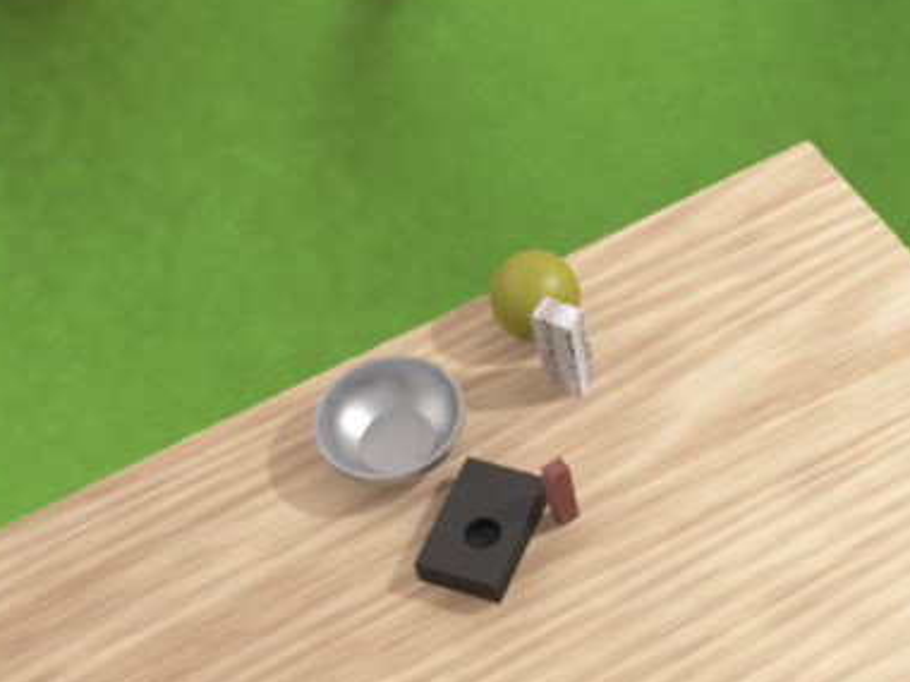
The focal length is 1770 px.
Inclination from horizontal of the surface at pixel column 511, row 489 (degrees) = 0°
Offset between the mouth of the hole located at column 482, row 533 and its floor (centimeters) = 1 cm
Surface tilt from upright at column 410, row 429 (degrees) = 90°
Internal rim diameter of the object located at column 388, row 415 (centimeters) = 9 cm
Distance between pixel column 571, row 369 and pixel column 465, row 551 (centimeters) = 13 cm
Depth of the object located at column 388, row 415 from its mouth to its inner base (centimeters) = 3 cm
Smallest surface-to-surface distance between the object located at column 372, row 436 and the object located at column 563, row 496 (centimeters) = 7 cm
